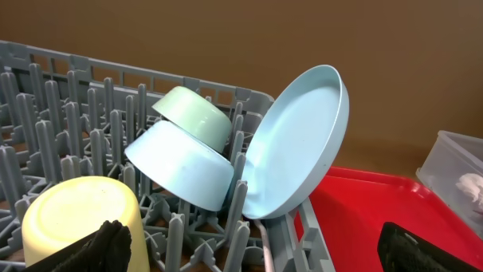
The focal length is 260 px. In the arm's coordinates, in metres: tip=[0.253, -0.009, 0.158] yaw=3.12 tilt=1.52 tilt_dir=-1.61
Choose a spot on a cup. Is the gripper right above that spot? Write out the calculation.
Cup: pixel (75, 215)
Going straight down, the gripper lands: below the picture
Error right in the picture ≈ -0.091 m
Error up in the picture ≈ 0.039 m
Picture right, in the arm's axes = (cos(yaw), sin(yaw)) = (cos(3.12), sin(3.12)) = (-1.000, 0.022)
Picture up, in the arm's axes = (-sin(yaw), cos(yaw)) = (-0.022, -1.000)
Move = error right * picture right + error up * picture up = -0.091 * (-1.000, 0.022) + 0.039 * (-0.022, -1.000) = (0.090, -0.041) m
Target = tip + move = (0.253, -0.009) + (0.090, -0.041) = (0.343, -0.050) m
Distance to move = sqrt(0.090^2 + (-0.041)^2) = 0.099 m
Lined up (within 0.02 m)? 0.099 >= 0.02, so no
